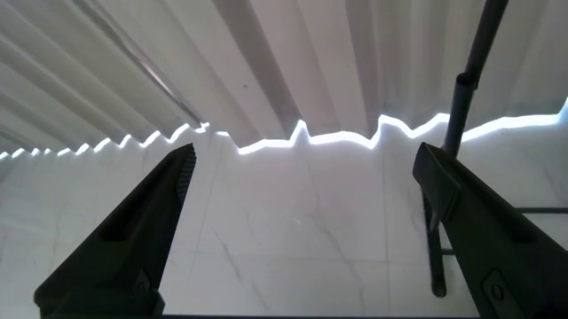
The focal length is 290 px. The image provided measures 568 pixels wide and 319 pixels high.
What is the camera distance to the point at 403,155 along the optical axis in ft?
3.72

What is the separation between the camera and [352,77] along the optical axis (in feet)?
3.19

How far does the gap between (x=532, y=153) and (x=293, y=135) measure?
887 mm

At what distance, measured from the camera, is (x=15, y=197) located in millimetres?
1732

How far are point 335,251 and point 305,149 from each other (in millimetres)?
449

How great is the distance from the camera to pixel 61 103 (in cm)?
136.1

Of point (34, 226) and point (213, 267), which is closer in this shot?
point (213, 267)

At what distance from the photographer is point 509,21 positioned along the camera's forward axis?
775mm

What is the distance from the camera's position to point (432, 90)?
3.435 ft

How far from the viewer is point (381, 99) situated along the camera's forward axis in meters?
1.15

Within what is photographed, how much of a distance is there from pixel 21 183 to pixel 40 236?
47.0cm

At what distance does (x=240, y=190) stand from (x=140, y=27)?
0.72m

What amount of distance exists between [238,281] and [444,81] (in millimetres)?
1054

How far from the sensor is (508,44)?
0.83m

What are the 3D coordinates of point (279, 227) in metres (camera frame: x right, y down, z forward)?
(-0.016, 0.257, 1.158)

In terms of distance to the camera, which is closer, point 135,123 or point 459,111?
point 459,111

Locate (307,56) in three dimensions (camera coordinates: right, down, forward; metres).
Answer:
(0.079, -0.349, 0.939)

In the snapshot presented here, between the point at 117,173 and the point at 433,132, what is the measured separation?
1558mm

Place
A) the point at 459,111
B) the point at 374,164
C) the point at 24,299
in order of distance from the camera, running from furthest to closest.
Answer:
1. the point at 24,299
2. the point at 374,164
3. the point at 459,111

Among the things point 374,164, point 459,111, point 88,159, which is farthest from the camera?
point 88,159

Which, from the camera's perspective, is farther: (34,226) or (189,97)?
(34,226)

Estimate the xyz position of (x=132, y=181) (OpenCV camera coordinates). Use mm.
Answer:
(-783, 94, 1495)

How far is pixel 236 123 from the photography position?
49.73 inches
